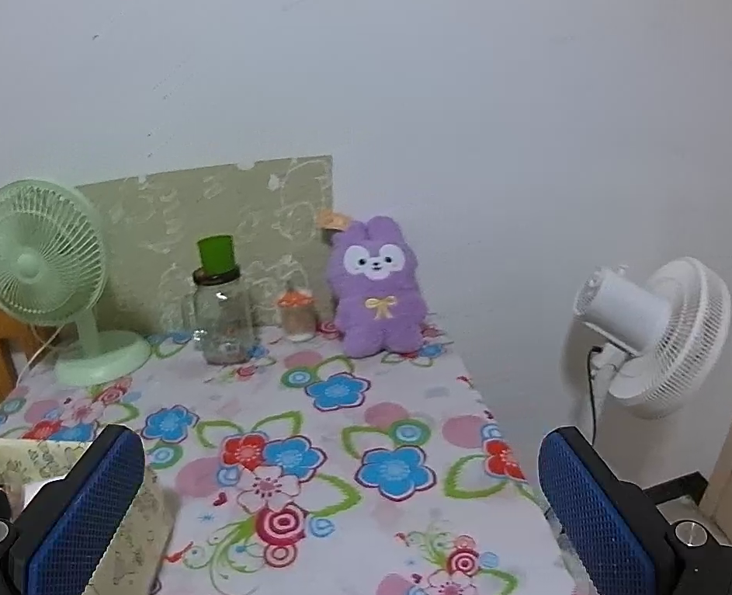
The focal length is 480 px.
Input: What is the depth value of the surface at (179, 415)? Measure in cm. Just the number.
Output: 57.1
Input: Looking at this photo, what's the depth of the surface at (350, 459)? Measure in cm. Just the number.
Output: 48.8
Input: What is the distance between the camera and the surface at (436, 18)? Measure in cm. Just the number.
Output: 68.3
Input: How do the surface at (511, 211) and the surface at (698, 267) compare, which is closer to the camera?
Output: surface at (698, 267)
